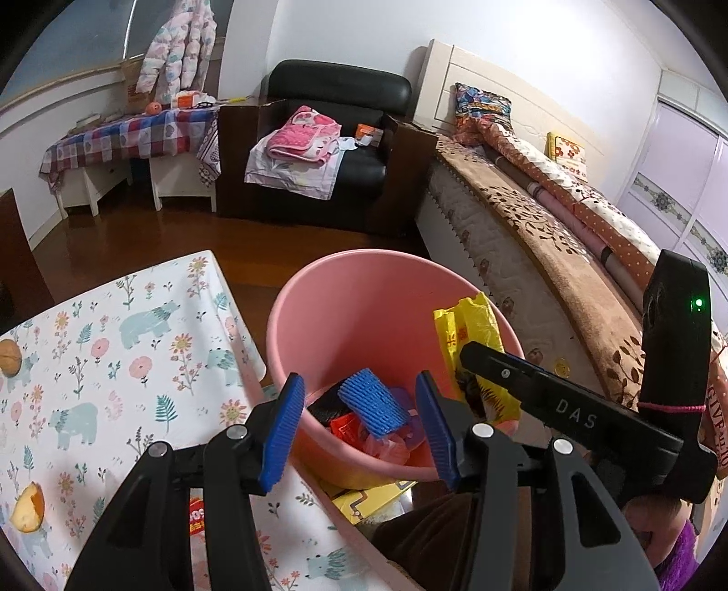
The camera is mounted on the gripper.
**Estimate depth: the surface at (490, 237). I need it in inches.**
26.9 inches

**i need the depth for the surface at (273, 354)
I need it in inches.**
6.7 inches

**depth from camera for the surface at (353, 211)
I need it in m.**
1.165 meters

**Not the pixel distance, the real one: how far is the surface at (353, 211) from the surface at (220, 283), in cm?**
99.0 centimeters

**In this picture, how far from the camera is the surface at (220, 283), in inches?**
10.4 inches

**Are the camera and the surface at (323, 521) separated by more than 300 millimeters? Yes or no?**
no

